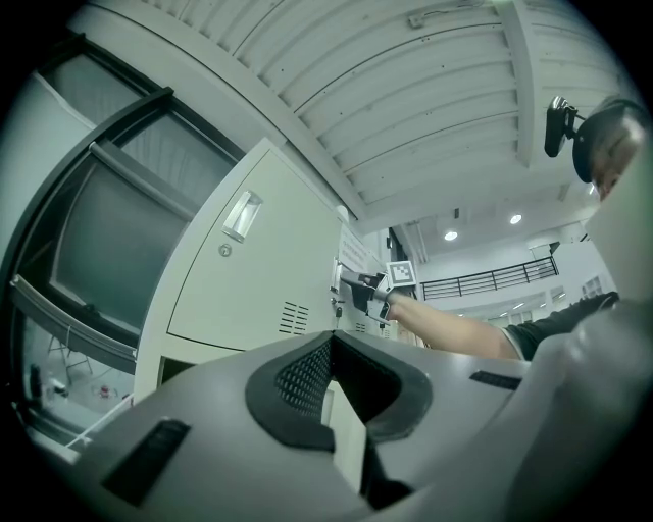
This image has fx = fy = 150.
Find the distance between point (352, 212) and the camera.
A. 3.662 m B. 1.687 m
B
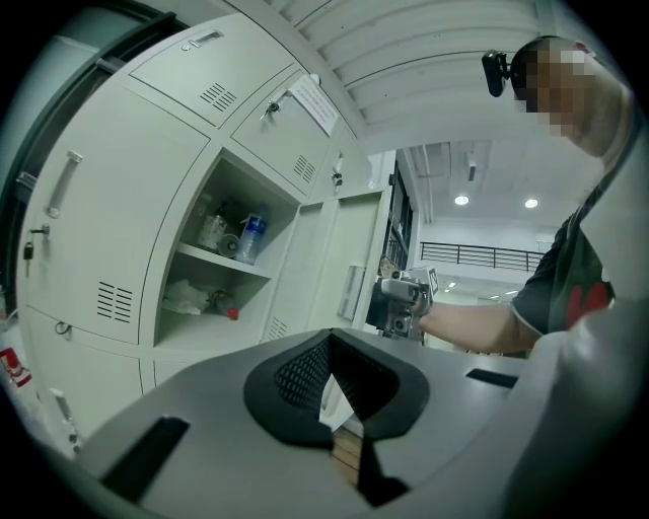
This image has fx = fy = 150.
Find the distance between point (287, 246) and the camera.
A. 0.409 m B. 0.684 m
A
